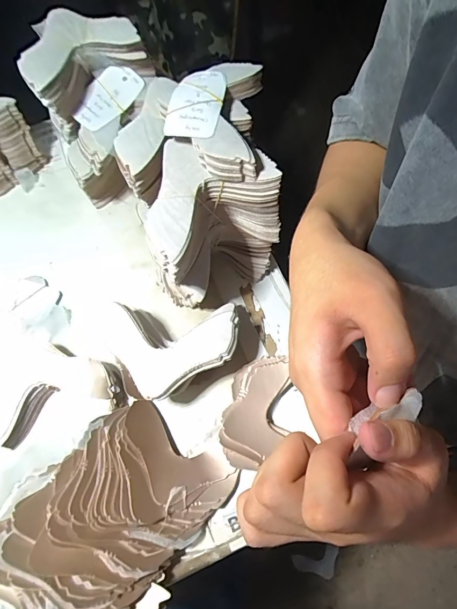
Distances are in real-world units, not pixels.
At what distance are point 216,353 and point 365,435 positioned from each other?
273mm

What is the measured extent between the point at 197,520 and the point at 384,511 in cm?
30.5

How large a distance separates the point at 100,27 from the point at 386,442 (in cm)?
56.8

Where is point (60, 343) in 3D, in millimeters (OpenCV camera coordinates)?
(-219, 56, 505)

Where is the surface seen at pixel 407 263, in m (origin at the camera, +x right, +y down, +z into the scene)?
(0.133, -0.030, 0.254)

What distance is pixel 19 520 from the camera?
360mm

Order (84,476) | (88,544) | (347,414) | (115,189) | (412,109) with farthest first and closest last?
1. (115,189)
2. (84,476)
3. (88,544)
4. (412,109)
5. (347,414)

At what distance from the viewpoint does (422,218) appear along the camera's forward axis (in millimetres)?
235

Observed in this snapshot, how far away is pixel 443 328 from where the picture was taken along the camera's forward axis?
0.237 meters

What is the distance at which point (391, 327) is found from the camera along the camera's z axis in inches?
6.33

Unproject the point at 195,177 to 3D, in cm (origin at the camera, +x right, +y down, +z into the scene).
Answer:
(-2.9, -12.5, 38.1)

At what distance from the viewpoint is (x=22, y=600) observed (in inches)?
13.13

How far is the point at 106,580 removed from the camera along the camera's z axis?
0.343 m

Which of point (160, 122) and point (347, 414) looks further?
point (160, 122)

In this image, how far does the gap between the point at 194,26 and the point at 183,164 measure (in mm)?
671

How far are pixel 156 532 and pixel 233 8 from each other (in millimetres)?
1002

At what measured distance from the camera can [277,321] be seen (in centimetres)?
49.6

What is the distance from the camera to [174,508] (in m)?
0.387

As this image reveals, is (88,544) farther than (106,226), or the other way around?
(106,226)

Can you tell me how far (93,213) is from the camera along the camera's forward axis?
0.597 m

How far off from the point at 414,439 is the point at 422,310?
125mm

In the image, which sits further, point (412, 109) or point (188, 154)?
point (188, 154)

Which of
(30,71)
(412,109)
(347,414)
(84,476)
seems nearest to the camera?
(347,414)
